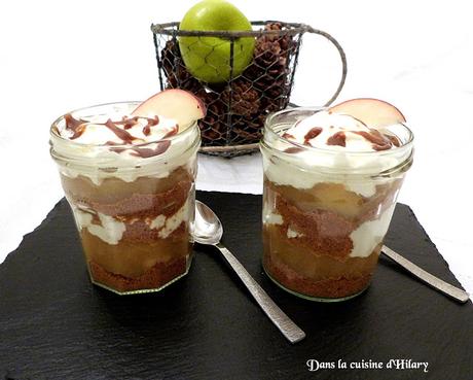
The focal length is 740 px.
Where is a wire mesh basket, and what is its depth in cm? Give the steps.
Location: (238, 87)
Opposite edges: (161, 89), (344, 62)
Apparent size = √((344 − 161)² + (89 − 62)²) = 185 px
Actual size ≈ 15.3 cm
Distance from the camera = focal length × actual size / apparent size = 740 × 15.3 / 185 = 61.2 cm
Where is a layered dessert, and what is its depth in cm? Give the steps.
Location: (133, 186)
Opposite edges: (131, 102), (135, 291)
Apparent size = √((135 − 131)² + (291 − 102)²) = 189 px
Actual size ≈ 10.7 cm
Distance from the camera = focal length × actual size / apparent size = 740 × 10.7 / 189 = 41.9 cm
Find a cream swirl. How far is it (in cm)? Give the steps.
Location: (338, 134)
Opposite edges: (286, 131), (398, 141)
Apparent size = √((398 − 286)² + (141 − 131)²) = 112 px
Actual size ≈ 6.3 cm
Distance from the camera = focal length × actual size / apparent size = 740 × 6.3 / 112 = 41.6 cm
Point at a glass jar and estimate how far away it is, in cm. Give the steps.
Location: (326, 208)
Opposite edges: (314, 299), (320, 109)
Apparent size = √((320 − 314)² + (299 − 109)²) = 190 px
Actual size ≈ 10.6 cm
Distance from the camera = focal length × actual size / apparent size = 740 × 10.6 / 190 = 41.3 cm
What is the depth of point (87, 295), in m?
0.435
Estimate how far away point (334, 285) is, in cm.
43.1
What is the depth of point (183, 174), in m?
0.427
